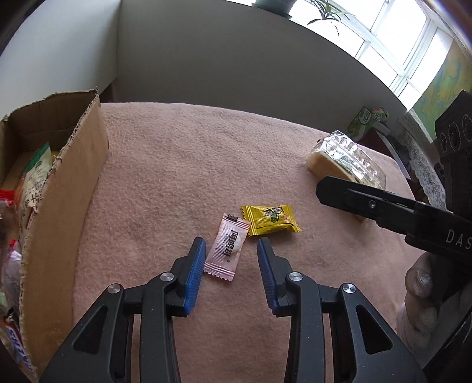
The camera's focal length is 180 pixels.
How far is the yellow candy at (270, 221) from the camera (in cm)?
15.2
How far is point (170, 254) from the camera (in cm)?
11.4
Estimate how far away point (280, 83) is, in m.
0.59
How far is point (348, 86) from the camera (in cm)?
58.4
